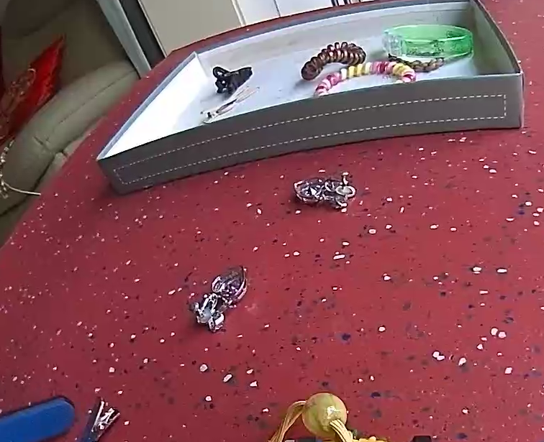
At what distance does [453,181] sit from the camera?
21.4 centimetres

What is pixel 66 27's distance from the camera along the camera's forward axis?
144.3 centimetres

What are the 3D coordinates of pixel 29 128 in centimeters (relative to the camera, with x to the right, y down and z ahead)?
(-65.0, -28.6, 104.6)

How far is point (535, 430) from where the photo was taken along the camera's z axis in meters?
0.112

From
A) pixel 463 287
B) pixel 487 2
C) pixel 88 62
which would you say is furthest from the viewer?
pixel 88 62

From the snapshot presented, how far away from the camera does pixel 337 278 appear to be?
19.3cm

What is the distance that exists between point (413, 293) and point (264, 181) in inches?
5.18

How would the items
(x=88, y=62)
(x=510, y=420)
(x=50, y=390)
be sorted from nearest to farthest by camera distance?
(x=510, y=420) → (x=50, y=390) → (x=88, y=62)

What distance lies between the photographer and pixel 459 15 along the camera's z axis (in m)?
0.374

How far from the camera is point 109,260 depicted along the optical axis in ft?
0.921

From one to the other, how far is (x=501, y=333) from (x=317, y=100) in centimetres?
16.7

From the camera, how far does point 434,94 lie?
233 mm

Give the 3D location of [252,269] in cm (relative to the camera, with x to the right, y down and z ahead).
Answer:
(-1.0, 2.4, 21.7)

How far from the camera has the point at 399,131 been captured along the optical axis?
0.256 meters

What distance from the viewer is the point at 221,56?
0.465 m

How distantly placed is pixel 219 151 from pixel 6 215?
1211mm

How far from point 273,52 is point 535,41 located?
256 millimetres

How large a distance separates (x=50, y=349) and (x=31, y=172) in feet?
3.219

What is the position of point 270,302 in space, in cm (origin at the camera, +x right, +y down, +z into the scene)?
(-0.1, 3.7, 19.7)

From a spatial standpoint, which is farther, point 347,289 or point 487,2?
point 487,2

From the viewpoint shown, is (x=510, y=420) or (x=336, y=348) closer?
(x=510, y=420)

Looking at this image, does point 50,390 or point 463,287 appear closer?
point 463,287

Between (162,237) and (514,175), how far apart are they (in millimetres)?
206
